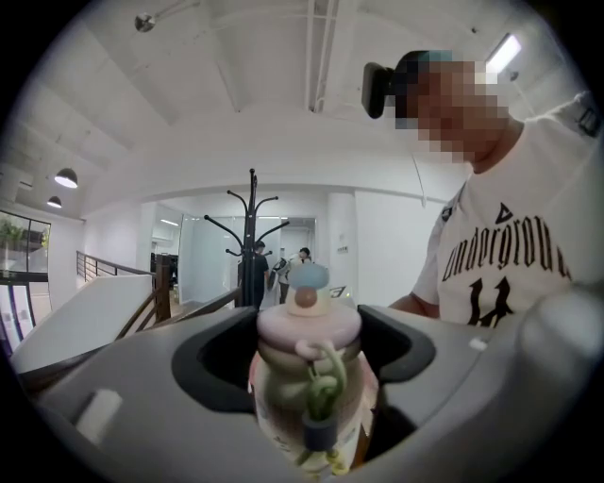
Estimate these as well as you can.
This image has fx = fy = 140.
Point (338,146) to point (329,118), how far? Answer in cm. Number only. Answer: 57
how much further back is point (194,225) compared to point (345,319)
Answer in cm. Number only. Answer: 320
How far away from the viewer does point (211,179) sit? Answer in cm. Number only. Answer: 155
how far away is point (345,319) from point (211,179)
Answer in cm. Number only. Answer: 207
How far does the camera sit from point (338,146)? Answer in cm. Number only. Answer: 163
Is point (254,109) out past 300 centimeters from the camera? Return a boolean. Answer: False
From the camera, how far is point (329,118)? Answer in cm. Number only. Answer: 169
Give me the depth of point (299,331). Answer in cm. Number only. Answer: 8
